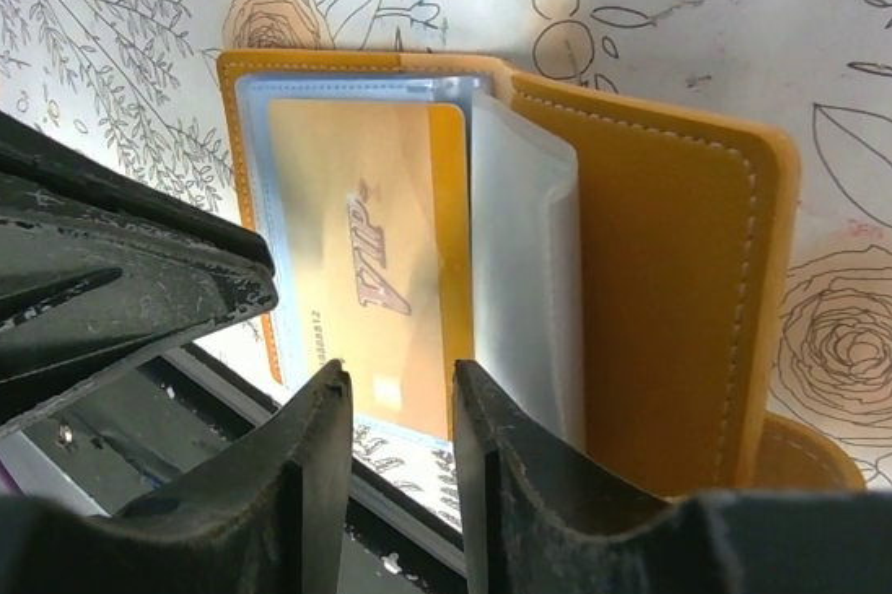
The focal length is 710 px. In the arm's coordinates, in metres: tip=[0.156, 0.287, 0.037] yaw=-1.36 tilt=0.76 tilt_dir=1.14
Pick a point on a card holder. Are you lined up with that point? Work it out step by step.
Card holder: at (689, 173)
Going straight down, the gripper lands at: (462, 331)
Offset right in the image ≈ 0.050 m
Offset up in the image ≈ 0.050 m
Image right, in the arm's axes = (cos(yaw), sin(yaw)) = (cos(-1.36), sin(-1.36)) = (0.209, -0.978)
Image up, in the arm's axes = (-sin(yaw), cos(yaw)) = (0.978, 0.209)
Move = offset right × image right + offset up × image up = 0.050 × (0.209, -0.978) + 0.050 × (0.978, 0.209) = (0.059, -0.038) m
Goal = tip + move = (0.156, 0.287) + (0.059, -0.038) = (0.215, 0.249) m
Distance to move = √(0.059² + (-0.038)²) = 0.070 m
Lined up (within 0.02 m)? 0.070 ≥ 0.02, so no
